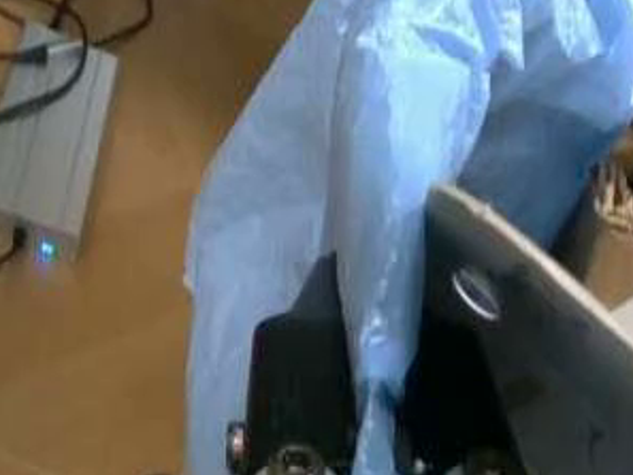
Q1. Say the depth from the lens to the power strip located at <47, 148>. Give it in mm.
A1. 899 millimeters

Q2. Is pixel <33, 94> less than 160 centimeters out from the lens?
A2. yes

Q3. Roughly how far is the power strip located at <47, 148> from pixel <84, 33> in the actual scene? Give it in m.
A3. 0.218 meters

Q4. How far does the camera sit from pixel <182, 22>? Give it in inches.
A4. 45.5 inches

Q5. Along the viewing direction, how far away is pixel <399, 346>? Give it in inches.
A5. 3.8 inches

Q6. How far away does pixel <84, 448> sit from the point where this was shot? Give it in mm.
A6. 801 millimeters

